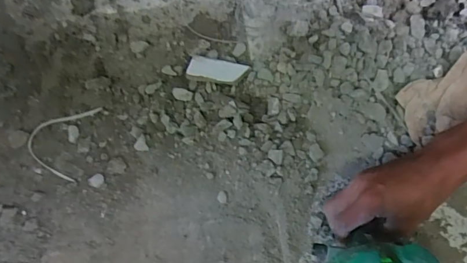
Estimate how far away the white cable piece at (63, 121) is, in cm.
51.1
